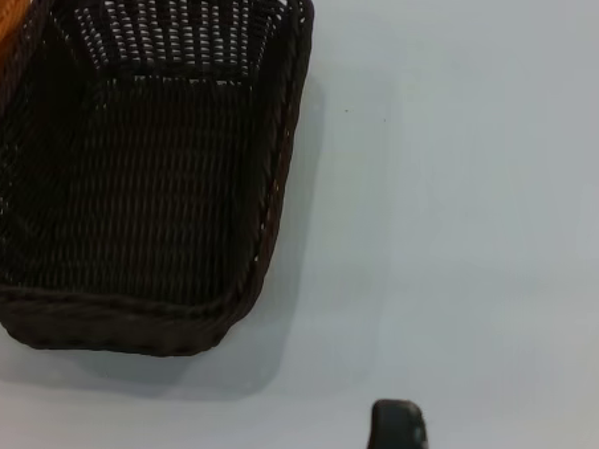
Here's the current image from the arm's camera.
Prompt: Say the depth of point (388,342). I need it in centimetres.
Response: 52.3

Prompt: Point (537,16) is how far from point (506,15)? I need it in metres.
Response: 0.026

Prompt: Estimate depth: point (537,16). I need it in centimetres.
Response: 70.2

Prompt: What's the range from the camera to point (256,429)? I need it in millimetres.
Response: 493

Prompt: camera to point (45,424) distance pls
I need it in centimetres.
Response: 50.1

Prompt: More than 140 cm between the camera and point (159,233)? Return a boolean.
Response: False

